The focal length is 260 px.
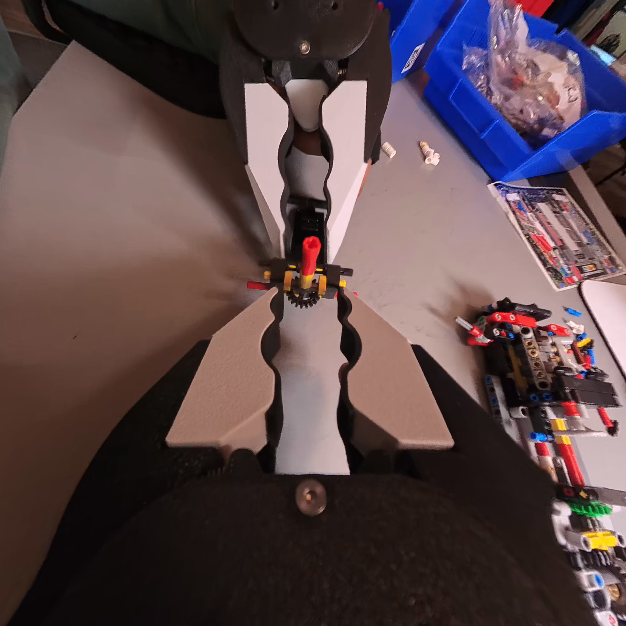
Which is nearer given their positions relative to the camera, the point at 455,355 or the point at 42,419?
the point at 42,419

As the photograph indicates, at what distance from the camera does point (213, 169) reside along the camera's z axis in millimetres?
214

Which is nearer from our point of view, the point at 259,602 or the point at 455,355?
the point at 259,602

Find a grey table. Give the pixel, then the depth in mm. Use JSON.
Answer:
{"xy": [423, 216], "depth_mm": 279}

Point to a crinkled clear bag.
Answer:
(528,78)

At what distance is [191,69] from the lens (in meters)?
0.226

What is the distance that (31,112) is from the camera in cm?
18.3

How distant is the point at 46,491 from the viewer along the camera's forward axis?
0.113 m

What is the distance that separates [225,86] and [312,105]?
0.054 meters

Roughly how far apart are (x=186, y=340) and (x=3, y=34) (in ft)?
0.800

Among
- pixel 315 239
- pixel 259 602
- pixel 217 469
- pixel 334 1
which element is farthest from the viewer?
pixel 334 1

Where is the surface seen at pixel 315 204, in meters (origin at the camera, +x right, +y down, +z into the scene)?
(0.002, -0.094, 0.226)

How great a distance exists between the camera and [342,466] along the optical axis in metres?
0.155

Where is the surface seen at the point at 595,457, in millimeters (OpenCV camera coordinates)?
(237, 121, 220)

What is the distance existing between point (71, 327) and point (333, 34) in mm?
206

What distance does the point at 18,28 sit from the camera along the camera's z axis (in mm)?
553

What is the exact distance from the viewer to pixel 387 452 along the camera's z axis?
0.211 feet

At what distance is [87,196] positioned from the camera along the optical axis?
172mm

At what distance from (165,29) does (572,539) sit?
46.3 cm
